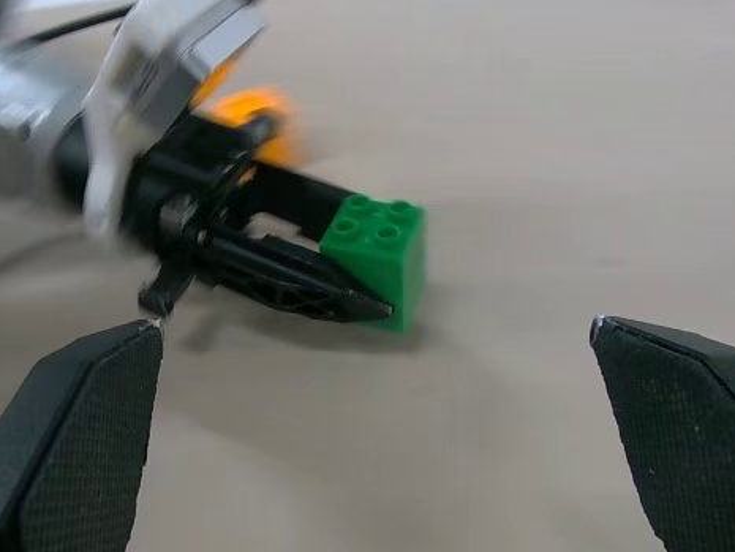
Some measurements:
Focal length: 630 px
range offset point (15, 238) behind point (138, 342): 22 cm.
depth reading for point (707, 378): 8 cm.
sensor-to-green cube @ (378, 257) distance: 23 cm.
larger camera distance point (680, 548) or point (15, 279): Point (15, 279).
